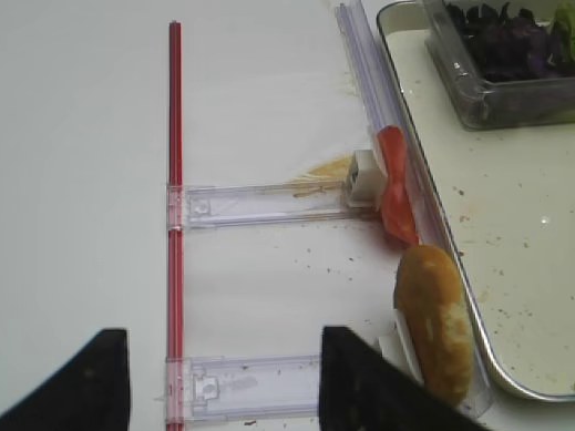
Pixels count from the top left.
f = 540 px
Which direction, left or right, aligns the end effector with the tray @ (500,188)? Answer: right
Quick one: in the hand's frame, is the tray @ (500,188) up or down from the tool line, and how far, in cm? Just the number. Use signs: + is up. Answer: -4.2
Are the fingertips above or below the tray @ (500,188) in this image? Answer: below
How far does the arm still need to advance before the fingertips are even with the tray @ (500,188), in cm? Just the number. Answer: 28.6
